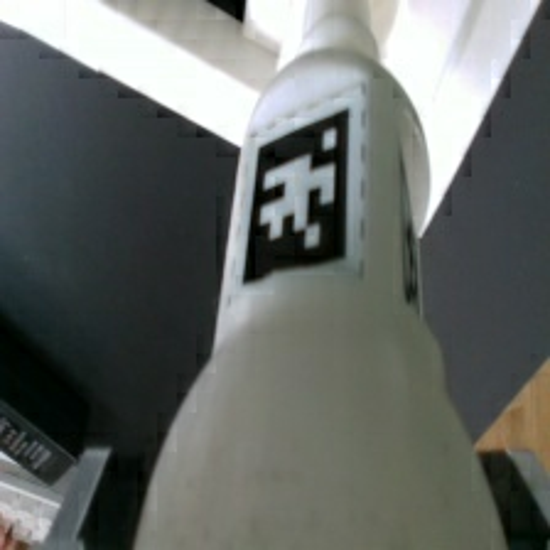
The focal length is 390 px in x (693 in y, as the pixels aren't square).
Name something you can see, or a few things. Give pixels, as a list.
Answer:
- bulb [308,369]

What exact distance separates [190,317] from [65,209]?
93 millimetres

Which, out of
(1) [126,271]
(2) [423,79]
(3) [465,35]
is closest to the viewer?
(3) [465,35]

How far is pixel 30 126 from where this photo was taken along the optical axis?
231mm

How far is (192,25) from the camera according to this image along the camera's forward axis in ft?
0.590

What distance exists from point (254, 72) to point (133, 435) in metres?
0.270

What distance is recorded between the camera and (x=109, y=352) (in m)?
0.320

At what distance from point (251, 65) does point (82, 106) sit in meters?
0.107

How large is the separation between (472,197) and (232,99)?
14.9 cm

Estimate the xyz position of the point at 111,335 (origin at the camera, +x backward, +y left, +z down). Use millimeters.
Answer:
(-310, 133, 29)

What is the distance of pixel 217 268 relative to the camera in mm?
271

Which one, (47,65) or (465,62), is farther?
(47,65)

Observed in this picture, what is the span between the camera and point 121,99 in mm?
219

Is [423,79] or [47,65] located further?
[47,65]

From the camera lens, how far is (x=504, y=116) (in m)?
0.210

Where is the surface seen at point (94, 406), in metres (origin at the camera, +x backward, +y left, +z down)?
(-0.355, 0.168, 0.069)

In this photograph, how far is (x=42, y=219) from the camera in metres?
0.262

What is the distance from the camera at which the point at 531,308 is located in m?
0.271
